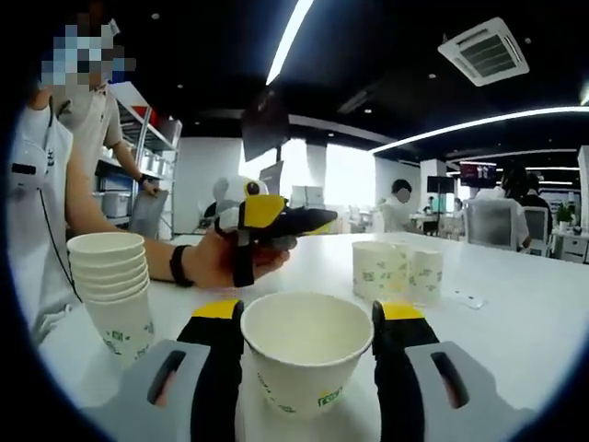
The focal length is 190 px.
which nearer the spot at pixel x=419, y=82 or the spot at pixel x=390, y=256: the spot at pixel x=390, y=256
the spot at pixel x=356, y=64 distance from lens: 7.0 feet
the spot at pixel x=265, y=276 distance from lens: 1.2 feet
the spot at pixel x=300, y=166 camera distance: 16.8 feet
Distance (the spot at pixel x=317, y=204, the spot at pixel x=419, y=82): 12.2 feet
